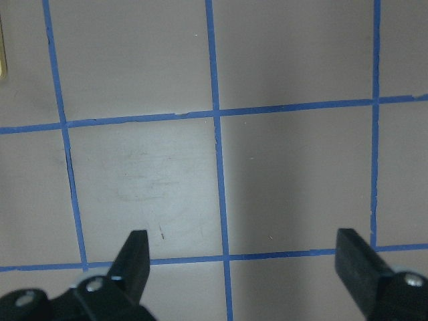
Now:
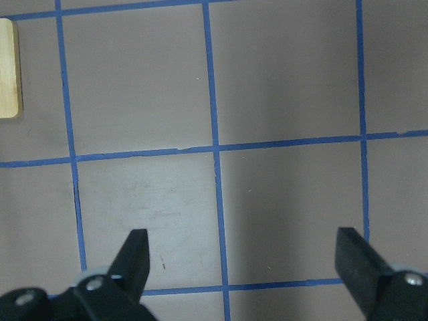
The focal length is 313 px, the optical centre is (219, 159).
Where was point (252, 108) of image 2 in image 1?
[255, 68]
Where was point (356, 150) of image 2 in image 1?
[367, 115]
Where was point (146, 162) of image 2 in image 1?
[142, 128]
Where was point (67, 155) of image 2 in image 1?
[57, 121]
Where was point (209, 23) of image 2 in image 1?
out of view
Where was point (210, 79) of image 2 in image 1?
[210, 36]
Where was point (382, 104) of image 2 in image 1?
[398, 65]
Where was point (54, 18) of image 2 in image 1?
out of view
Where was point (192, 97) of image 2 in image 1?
[190, 56]
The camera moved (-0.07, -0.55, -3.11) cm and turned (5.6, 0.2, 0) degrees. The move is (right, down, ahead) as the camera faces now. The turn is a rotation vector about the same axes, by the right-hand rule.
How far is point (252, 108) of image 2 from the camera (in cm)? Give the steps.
Match in image 1: (255, 68)
Lens distortion: small
Corrected for the turn = (255, 68) rotated by (-5.6, -0.2, 0) degrees = (253, 100)
Disparity in y = 100 − 108 = -8 px, too small to triangulate
Depth ≈ 50.8 cm
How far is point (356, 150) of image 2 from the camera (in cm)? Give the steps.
Match in image 1: (367, 115)
Lens distortion: small
Corrected for the turn = (367, 115) rotated by (-5.6, -0.2, 0) degrees = (364, 146)
Disparity in x = 364 − 356 = 8 px, too small to triangulate
Depth ≈ 50.8 cm
